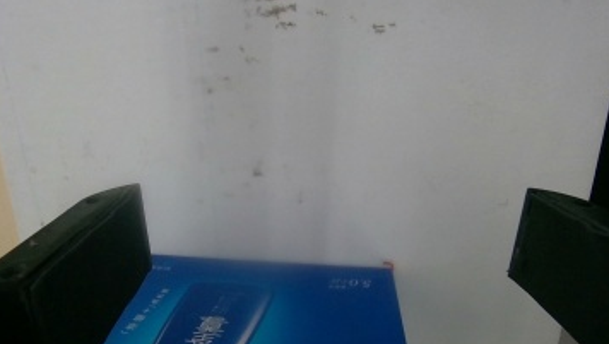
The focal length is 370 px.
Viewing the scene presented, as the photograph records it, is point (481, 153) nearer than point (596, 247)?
No

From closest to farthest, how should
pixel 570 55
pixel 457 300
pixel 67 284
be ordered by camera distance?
pixel 67 284
pixel 570 55
pixel 457 300

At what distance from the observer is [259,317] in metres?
0.248

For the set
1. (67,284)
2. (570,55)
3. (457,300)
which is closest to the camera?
(67,284)

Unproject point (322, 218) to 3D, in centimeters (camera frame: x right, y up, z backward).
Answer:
(1.5, -3.9, -31.4)

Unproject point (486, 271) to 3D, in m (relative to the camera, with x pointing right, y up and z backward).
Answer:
(0.152, -0.083, -0.311)

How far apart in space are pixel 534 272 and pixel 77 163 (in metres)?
0.355

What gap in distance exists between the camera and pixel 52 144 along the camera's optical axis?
32.6 centimetres

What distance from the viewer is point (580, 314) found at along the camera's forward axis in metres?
0.074

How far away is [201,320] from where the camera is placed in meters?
0.243

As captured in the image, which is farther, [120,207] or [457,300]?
[457,300]

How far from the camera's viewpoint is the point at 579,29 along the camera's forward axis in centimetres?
26.2

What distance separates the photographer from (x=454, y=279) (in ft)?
1.034

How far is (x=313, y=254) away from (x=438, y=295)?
0.113m

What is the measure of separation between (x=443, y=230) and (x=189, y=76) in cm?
24.1

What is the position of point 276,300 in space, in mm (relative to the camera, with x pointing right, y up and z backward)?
(-21, -94, -268)

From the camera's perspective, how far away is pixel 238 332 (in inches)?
9.12

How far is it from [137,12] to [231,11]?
76mm

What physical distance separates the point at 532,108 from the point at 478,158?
1.99 inches

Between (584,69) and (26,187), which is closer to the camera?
(584,69)

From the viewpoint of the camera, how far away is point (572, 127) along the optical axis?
27.7 centimetres

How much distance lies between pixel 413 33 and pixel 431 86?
41mm

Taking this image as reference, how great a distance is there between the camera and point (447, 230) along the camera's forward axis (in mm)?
305
